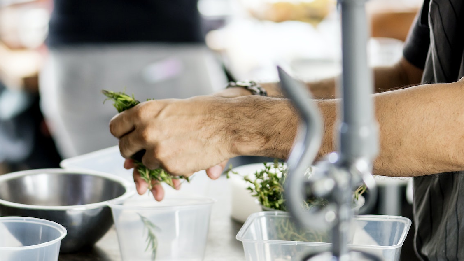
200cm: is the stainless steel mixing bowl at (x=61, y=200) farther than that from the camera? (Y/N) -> N
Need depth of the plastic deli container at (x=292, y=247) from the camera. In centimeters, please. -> 124cm
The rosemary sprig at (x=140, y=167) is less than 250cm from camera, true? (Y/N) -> Y
